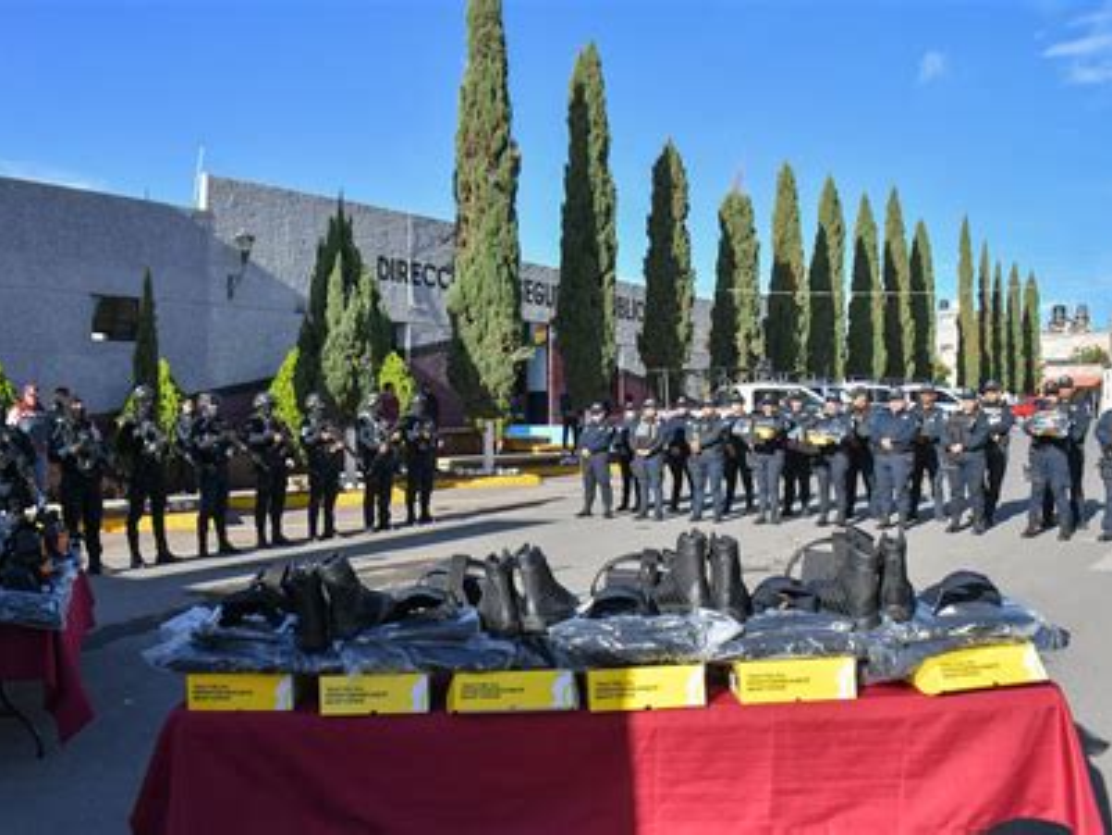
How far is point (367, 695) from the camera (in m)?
3.566
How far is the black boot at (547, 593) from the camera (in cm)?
400.8
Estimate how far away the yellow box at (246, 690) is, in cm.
358.8
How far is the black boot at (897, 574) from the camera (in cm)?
388.3
